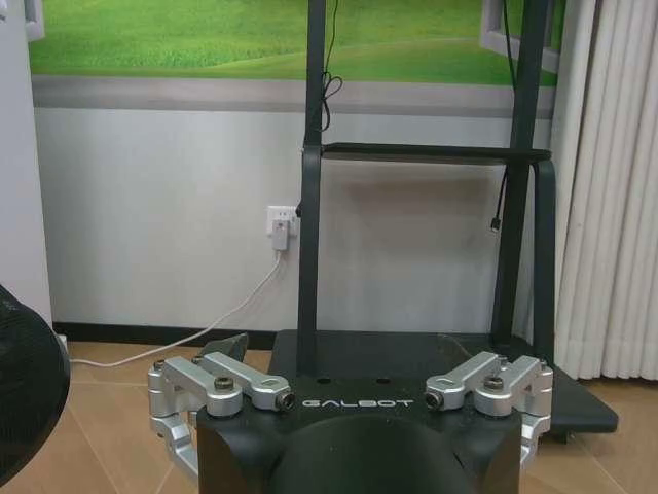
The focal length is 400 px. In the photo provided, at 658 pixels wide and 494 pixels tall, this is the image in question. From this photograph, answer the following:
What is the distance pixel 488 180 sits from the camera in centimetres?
112.4

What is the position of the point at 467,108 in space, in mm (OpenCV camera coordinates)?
(390, -385, 1093)

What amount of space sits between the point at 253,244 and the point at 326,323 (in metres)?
0.318

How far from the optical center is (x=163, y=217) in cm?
116.4

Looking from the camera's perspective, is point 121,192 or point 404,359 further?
point 121,192

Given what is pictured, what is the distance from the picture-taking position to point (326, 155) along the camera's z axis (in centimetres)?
90.9

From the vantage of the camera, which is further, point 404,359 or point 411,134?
point 411,134

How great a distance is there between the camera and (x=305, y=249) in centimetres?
87.0

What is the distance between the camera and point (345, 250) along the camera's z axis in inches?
45.93

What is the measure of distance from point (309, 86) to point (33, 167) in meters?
0.647

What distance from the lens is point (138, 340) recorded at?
1.220 m

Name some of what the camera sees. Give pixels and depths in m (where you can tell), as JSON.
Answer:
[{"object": "bin", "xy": [26, 395]}, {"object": "black TV stand", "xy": [432, 355], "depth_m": 1.014}]

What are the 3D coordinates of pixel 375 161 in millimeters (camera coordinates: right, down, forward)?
(136, -234, 1059)

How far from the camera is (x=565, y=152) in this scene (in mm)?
973

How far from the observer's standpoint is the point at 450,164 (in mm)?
1073

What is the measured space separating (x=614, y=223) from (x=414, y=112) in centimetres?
57.3

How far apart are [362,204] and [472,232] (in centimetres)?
32.5
